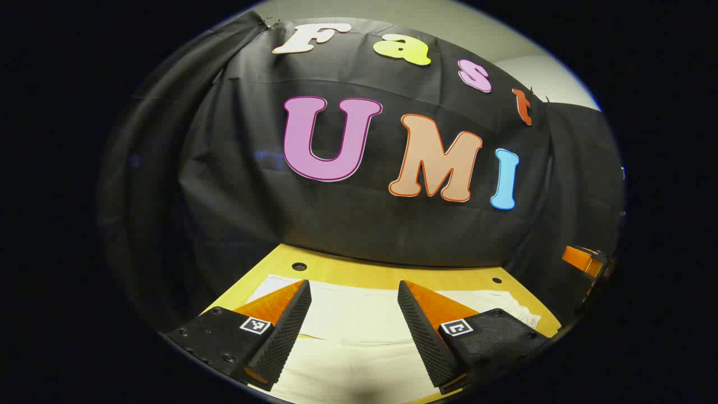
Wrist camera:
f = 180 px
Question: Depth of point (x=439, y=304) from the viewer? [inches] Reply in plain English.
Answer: The estimated depth of point (x=439, y=304) from the camera is 3.5 inches.

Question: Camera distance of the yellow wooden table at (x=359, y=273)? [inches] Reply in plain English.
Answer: Along the camera's viewing axis, the yellow wooden table at (x=359, y=273) is 22.0 inches out.

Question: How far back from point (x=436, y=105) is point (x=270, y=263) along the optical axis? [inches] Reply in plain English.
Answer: Along the optical axis, point (x=270, y=263) is offset behind point (x=436, y=105) by 3.3 inches.

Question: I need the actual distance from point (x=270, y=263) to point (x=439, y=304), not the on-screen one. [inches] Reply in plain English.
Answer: The distance separating point (x=270, y=263) and point (x=439, y=304) is roughly 22.2 inches.

